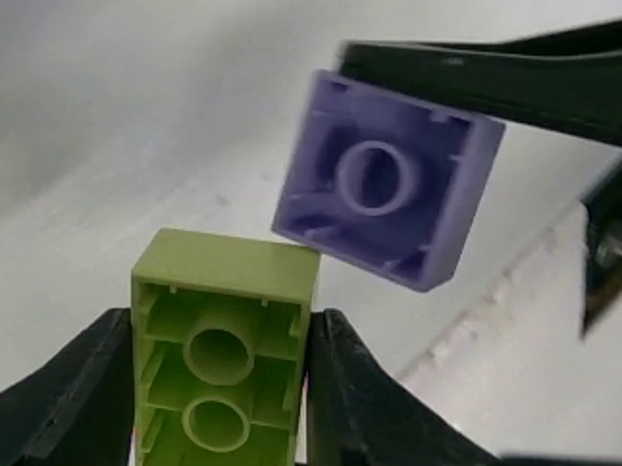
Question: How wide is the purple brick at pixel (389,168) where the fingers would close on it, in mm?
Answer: I'd put it at 34 mm.

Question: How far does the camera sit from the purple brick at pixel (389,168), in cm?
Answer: Estimated at 13.5 cm.

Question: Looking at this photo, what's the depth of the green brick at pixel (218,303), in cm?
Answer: 13.6 cm, roughly.

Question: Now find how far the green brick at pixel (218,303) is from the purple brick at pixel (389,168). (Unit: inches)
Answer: About 1.5 in apart.

